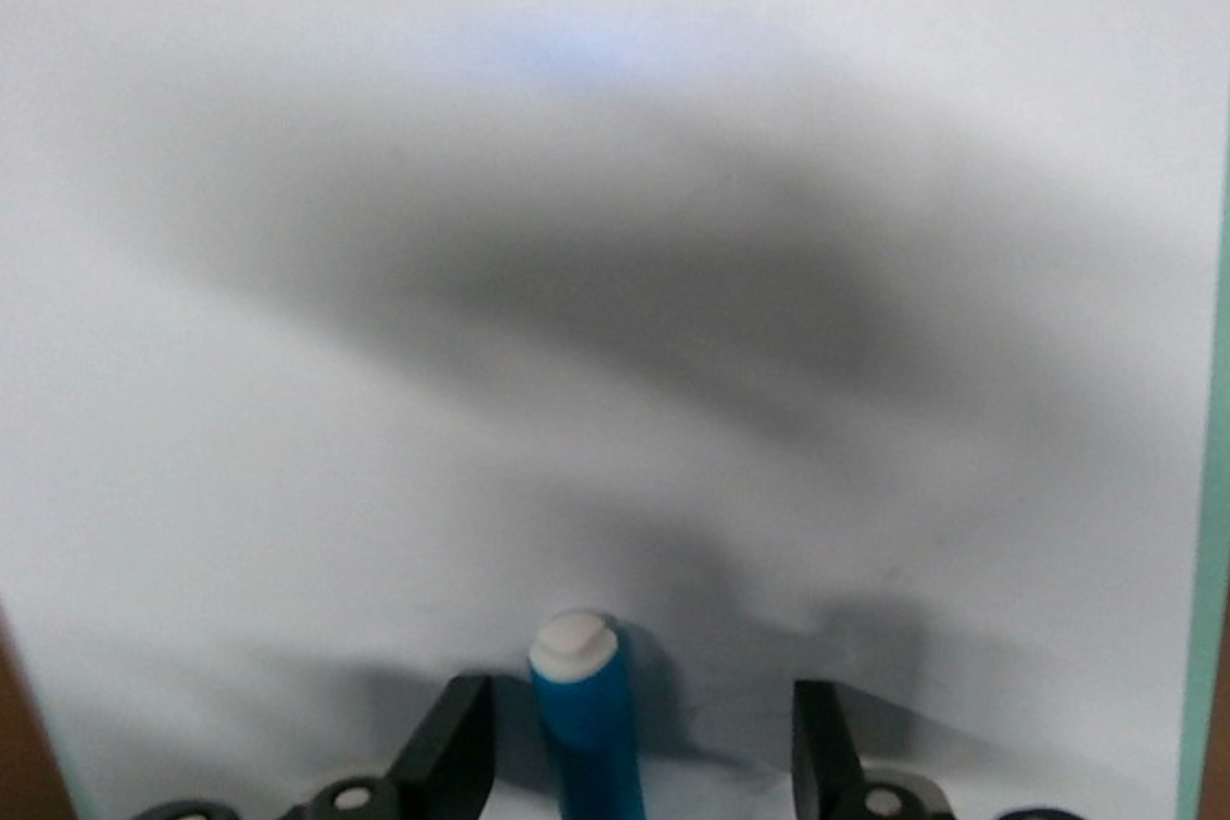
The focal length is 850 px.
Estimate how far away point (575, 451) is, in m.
0.14
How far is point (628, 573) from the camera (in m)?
0.15
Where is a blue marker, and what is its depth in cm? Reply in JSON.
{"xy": [599, 786], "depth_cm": 14.8}
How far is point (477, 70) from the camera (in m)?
0.12
